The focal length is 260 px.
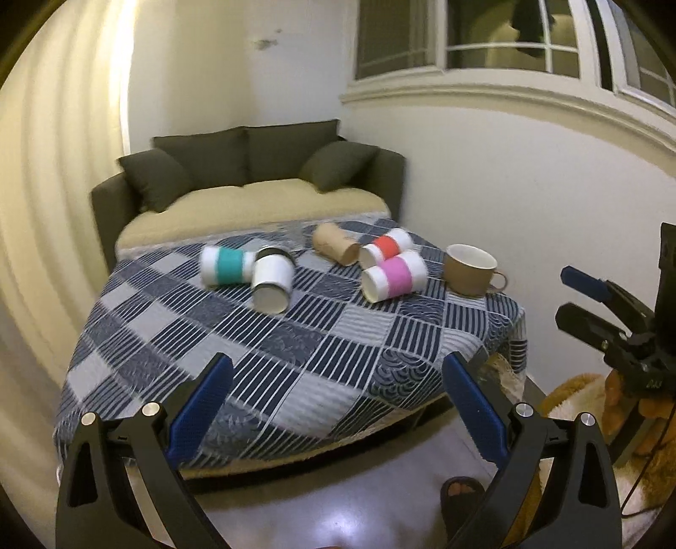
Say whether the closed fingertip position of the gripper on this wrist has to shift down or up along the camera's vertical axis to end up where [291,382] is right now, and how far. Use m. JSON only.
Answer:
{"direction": "down", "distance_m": 0.079}

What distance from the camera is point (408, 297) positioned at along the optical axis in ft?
1.425

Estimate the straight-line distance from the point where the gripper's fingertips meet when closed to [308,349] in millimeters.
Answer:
207

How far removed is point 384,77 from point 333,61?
0.514 metres

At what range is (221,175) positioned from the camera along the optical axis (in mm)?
1199

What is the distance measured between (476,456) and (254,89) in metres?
1.946

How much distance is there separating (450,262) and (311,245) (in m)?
0.306

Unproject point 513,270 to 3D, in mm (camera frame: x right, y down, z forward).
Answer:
(558, -41, 704)

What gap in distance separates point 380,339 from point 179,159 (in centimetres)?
131.1

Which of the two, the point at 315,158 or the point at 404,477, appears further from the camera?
the point at 315,158

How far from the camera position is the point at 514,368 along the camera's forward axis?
1.444ft

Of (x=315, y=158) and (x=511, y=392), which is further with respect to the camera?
(x=315, y=158)

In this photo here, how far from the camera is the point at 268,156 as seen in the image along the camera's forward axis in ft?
4.180

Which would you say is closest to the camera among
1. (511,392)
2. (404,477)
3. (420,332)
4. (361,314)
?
(420,332)

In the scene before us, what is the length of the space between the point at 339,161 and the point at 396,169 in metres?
0.260

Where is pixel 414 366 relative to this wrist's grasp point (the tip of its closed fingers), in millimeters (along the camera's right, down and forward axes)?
(95, 71, 180)

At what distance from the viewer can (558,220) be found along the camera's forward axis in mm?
516

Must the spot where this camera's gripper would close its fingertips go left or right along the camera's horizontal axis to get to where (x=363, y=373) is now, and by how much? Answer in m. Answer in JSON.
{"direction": "right", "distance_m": 0.028}

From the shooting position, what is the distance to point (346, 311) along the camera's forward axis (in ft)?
1.308

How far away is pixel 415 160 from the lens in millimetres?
1006

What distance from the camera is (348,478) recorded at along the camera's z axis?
0.500m

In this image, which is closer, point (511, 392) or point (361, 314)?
point (361, 314)

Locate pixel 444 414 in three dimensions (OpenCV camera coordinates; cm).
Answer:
(30.9, 38.7, 65.4)

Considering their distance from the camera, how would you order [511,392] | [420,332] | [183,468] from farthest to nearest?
1. [511,392]
2. [420,332]
3. [183,468]

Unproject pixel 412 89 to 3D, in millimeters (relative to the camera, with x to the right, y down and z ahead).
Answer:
(310, -824, 853)

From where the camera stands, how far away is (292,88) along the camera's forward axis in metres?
1.245

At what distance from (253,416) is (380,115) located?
4.468 ft
